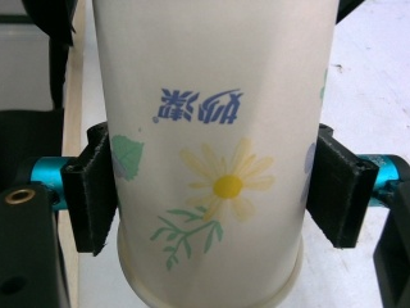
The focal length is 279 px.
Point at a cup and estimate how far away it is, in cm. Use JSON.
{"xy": [214, 129], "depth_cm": 6.7}
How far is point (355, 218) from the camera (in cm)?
7.9
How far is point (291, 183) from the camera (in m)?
0.080
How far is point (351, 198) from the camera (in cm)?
7.6
